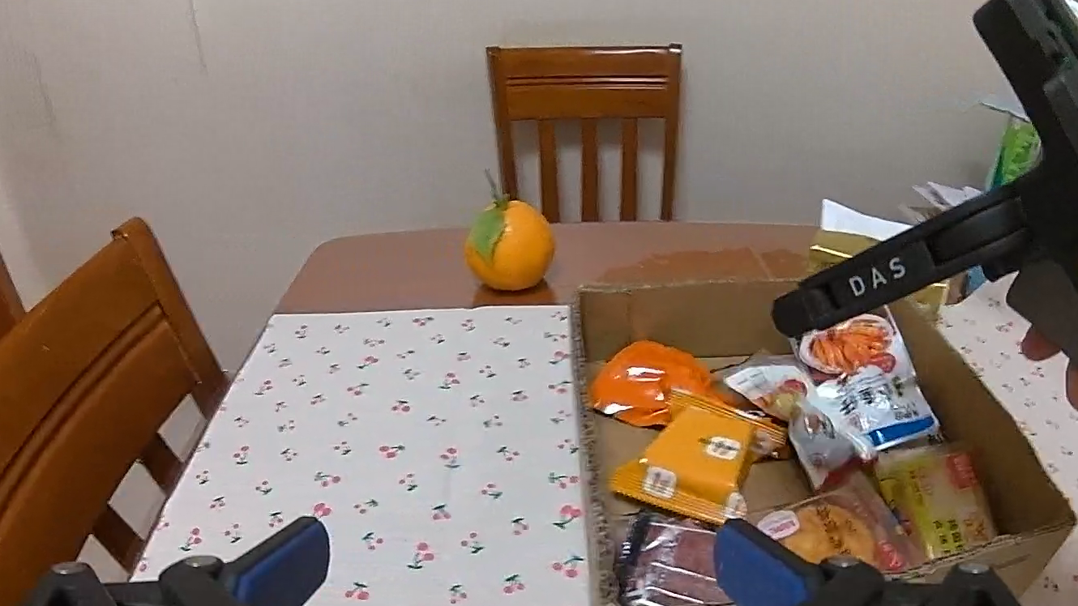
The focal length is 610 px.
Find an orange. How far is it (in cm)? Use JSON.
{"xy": [508, 244], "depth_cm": 50.9}
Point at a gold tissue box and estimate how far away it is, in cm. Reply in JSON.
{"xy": [836, 240], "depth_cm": 48.6}
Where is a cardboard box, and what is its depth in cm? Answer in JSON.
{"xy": [720, 321], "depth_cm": 41.8}
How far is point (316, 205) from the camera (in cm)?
132.0
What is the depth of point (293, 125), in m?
1.201
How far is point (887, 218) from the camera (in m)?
1.284
